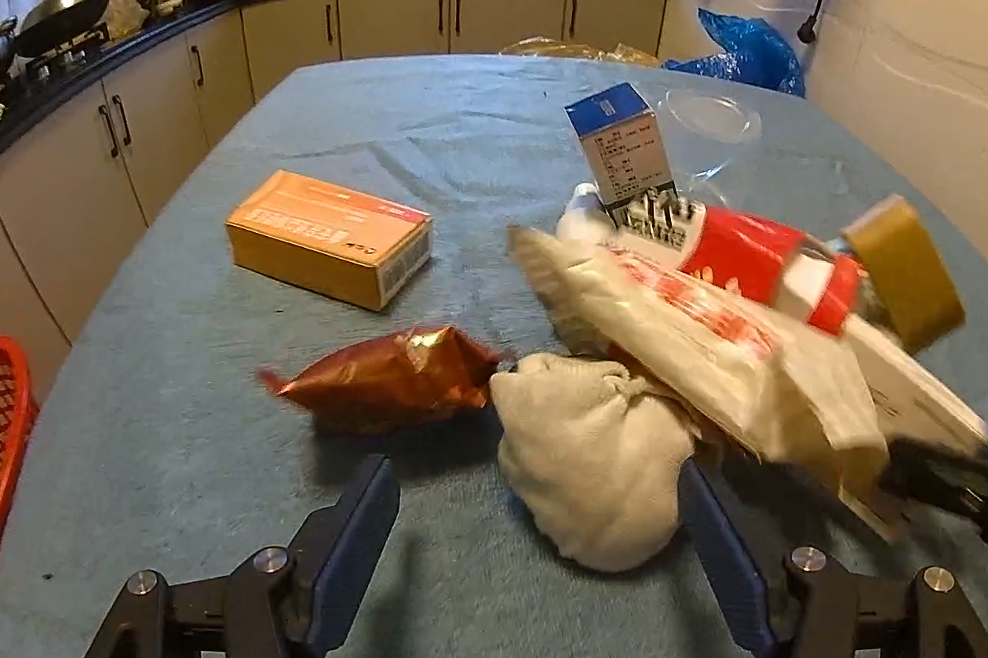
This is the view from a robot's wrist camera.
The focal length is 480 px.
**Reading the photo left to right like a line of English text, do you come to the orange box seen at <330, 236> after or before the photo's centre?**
before

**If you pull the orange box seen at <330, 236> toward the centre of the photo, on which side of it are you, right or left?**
right

